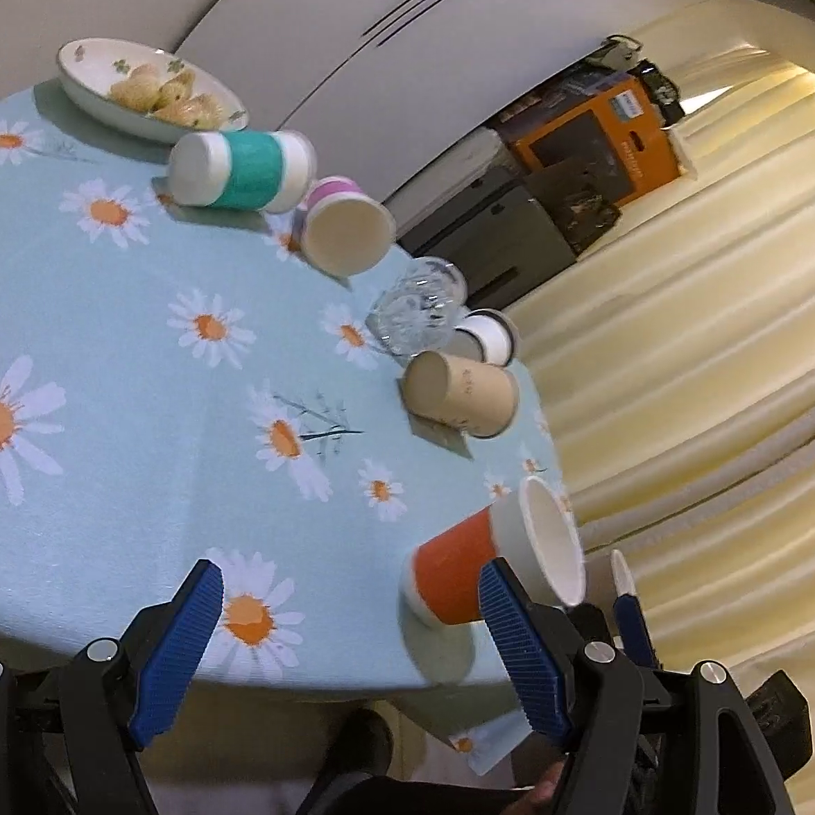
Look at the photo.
estimated width of the brown paper cup seen at <465, 395> = 55 millimetres.
